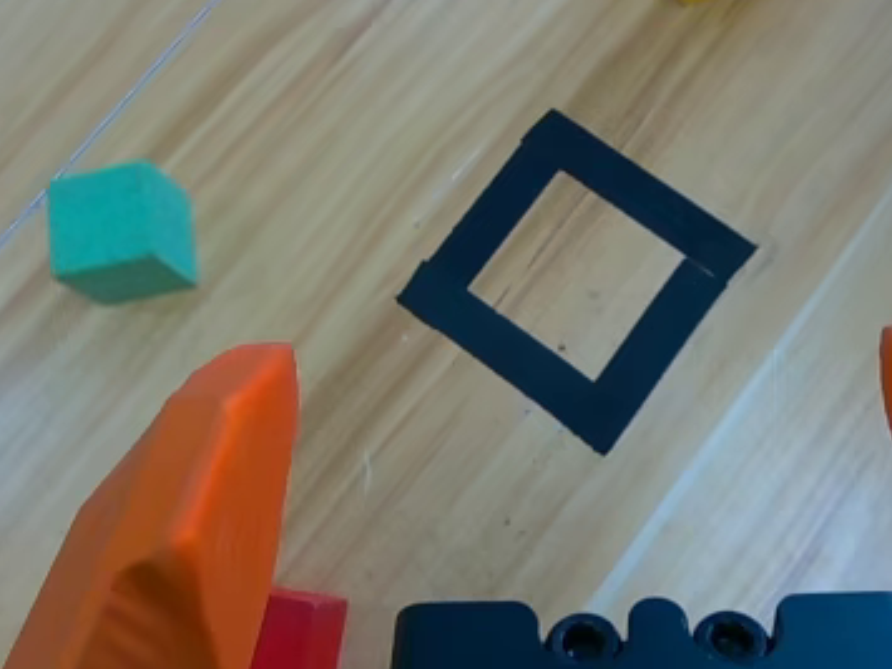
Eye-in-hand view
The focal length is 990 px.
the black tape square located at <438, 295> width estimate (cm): 10.0
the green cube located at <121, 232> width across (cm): 5.4
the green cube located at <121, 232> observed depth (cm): 36.9
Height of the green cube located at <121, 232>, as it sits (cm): 4.0
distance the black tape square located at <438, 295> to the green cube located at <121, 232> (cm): 12.1
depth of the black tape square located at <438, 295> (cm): 39.4
